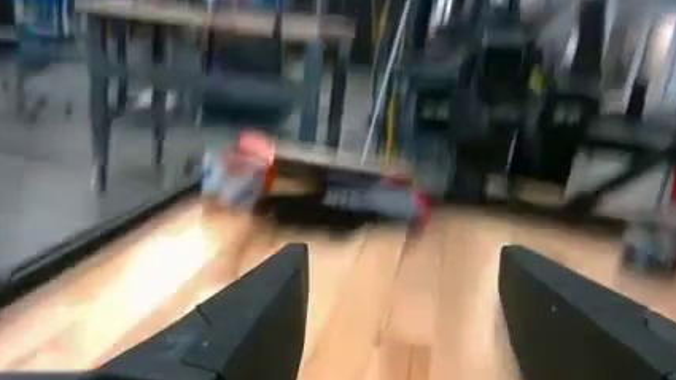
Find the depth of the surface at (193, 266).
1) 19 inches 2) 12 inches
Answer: 1) 19 inches
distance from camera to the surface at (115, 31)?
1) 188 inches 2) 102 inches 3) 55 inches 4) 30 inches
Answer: 2) 102 inches
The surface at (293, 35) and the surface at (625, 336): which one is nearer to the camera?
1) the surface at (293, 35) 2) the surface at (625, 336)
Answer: 2) the surface at (625, 336)
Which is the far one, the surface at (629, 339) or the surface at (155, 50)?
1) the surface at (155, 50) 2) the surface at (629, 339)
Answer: 1) the surface at (155, 50)
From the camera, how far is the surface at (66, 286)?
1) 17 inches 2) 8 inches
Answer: 1) 17 inches
